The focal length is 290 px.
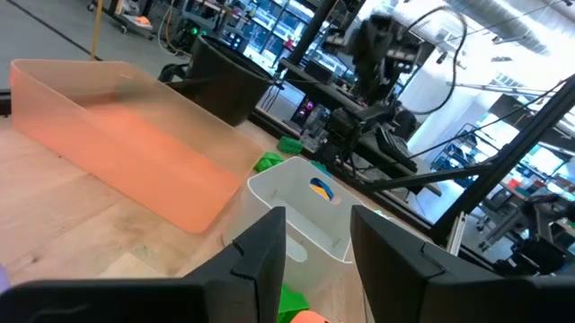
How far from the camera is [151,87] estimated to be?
44.5cm

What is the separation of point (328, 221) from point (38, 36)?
2.959 metres

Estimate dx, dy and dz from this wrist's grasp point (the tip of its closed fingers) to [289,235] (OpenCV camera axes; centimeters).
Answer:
(-1.0, 5.0, 17.3)

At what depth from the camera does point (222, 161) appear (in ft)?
1.506

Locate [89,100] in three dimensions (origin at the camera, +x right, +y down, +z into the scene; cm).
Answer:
(-28.0, -8.9, 40.3)

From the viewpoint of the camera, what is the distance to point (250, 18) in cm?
359.3

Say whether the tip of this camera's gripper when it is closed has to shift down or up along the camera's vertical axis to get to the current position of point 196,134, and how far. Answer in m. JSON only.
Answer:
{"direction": "up", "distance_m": 0.067}

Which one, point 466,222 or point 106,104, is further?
point 466,222

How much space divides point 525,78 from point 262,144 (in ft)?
15.474

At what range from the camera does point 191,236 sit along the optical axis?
1.020 ft

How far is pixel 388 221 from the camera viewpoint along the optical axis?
8.9 centimetres

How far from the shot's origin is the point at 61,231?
0.773 feet

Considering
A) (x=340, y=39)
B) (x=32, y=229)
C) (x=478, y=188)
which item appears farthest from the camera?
(x=478, y=188)

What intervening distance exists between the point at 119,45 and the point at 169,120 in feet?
10.869

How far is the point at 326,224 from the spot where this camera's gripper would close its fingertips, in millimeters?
372

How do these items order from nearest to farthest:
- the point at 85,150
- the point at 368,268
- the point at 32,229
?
the point at 368,268 < the point at 32,229 < the point at 85,150

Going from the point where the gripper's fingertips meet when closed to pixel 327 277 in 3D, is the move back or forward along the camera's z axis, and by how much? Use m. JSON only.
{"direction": "forward", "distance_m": 0.175}

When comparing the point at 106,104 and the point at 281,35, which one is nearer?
the point at 106,104

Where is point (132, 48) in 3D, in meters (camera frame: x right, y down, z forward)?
(-1.739, -1.283, 3.194)

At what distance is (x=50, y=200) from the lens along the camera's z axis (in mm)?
253

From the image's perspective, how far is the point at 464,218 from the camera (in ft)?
2.403

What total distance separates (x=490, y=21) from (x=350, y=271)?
437.9cm

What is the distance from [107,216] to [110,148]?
66 millimetres

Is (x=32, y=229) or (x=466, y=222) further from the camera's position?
(x=466, y=222)

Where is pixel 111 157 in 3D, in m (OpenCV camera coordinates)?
(-0.176, -0.007, 0.286)

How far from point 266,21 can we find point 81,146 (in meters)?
3.742

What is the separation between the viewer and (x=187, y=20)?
3.580 meters
